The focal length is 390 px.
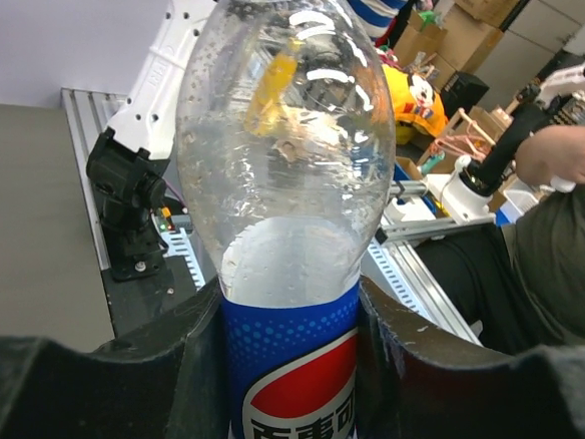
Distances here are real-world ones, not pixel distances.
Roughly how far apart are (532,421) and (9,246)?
1.871ft

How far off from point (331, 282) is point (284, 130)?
3.6 cm

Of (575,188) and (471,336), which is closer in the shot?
(471,336)

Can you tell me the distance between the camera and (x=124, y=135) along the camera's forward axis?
441mm

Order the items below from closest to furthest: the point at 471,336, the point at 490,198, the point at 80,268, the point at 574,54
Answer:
the point at 80,268
the point at 471,336
the point at 490,198
the point at 574,54

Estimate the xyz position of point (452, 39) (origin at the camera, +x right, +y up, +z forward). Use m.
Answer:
(1.474, 1.660, 3.603)

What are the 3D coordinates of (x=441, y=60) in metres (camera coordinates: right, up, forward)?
(1.411, 1.507, 3.709)

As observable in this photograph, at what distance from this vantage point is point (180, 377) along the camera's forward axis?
70 mm

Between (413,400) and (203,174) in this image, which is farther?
(203,174)

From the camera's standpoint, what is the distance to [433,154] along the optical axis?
8.179 feet

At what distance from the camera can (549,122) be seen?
0.88 m

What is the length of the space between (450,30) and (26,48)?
12.654ft

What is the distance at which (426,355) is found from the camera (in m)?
0.06

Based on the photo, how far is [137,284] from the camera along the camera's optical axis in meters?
0.51

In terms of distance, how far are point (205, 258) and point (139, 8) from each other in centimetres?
43.2

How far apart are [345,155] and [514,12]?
13.559 feet

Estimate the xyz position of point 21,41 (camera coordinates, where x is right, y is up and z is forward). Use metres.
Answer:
(-0.418, 0.274, 0.594)

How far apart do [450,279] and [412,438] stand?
85.2cm

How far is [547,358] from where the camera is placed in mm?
34

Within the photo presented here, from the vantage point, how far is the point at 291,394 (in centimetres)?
9.4

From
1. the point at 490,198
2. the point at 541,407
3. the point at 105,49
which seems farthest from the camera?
the point at 490,198

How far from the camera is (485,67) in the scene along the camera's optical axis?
3.65 meters

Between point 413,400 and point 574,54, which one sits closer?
point 413,400
